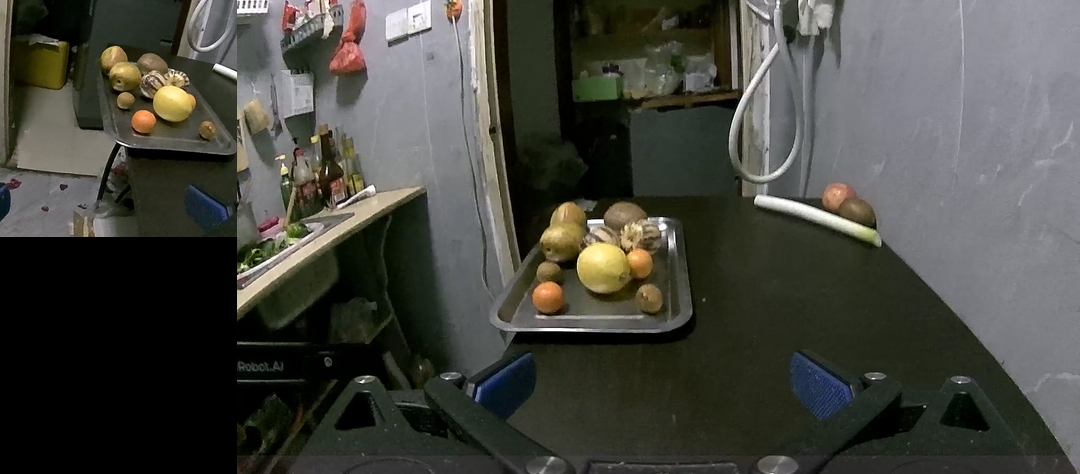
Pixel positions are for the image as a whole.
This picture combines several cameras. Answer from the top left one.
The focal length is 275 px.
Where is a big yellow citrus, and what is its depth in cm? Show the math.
Position in the image: (172, 104)
Edge pixels: (152, 104), (191, 104)
Span in the image = 191 - 152 = 39 px
Physical span ≈ 6.1 cm
Depth = focal length × physical span / span in the image = 275 × 6.1 / 39 = 43.0 cm
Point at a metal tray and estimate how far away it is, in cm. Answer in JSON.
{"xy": [224, 147], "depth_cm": 38.3}
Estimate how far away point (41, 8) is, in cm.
168.6
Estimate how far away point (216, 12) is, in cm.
92.2
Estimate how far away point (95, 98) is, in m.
1.55
